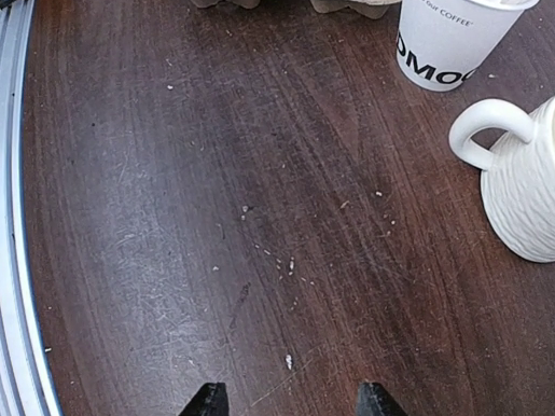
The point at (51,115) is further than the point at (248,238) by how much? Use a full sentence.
Compared with the point at (248,238), the point at (51,115) is farther from the lens by 1.7 inches.
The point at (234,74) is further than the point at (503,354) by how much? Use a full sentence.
Compared with the point at (503,354), the point at (234,74) is farther from the lens by 2.8 inches.
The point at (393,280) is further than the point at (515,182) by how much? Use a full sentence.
Compared with the point at (515,182), the point at (393,280) is farther from the lens by 1.5 inches.
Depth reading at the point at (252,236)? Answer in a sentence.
The distance between the camera and the point at (252,236) comes out to 9.4 inches.
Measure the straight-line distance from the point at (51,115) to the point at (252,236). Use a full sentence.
The direct distance between the point at (51,115) and the point at (252,236) works out to 8.6 inches.
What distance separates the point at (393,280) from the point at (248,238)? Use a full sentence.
The distance from the point at (393,280) to the point at (248,238) is 3.9 inches.
